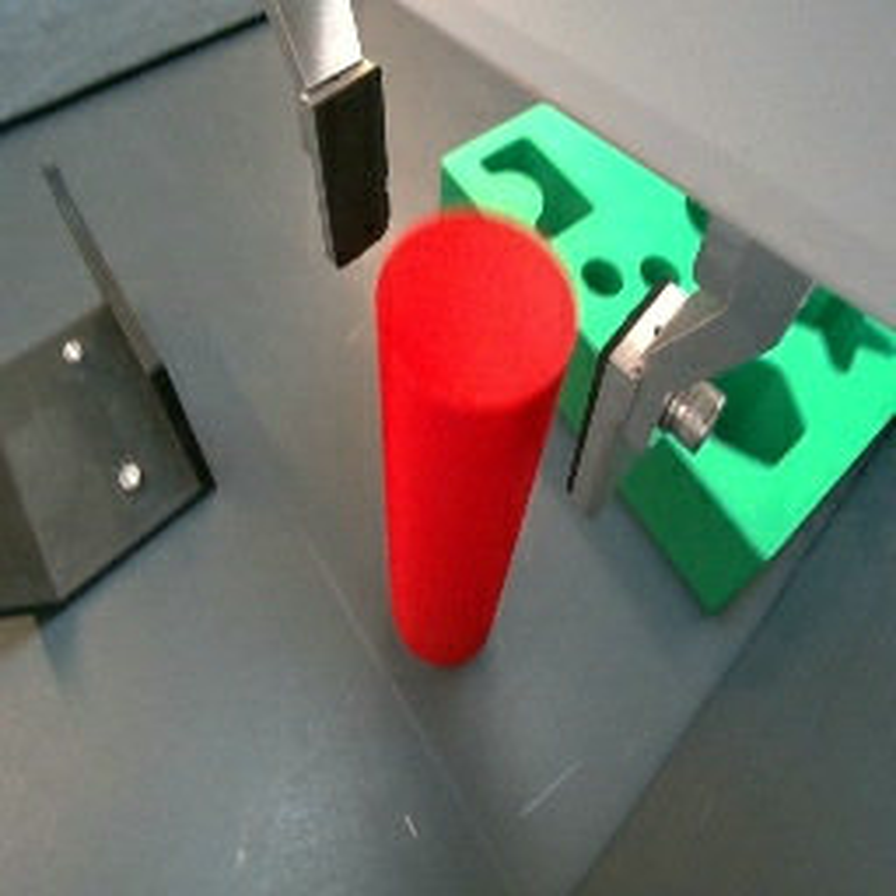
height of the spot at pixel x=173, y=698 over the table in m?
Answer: 0.000 metres.
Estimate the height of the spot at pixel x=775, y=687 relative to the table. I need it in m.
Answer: 0.023 metres.
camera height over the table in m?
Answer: 0.249 metres.
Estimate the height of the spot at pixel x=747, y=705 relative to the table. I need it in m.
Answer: 0.019 metres.
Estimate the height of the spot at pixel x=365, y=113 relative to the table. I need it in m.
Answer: 0.164 metres.
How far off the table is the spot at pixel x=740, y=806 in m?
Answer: 0.032 metres.
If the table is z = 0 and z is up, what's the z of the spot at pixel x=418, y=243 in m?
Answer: 0.151 metres.
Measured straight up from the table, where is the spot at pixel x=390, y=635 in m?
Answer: 0.000 metres.
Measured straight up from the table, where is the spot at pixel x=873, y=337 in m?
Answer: 0.045 metres.
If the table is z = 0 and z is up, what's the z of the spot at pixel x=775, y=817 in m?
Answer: 0.041 metres.
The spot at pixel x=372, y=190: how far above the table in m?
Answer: 0.148 metres.
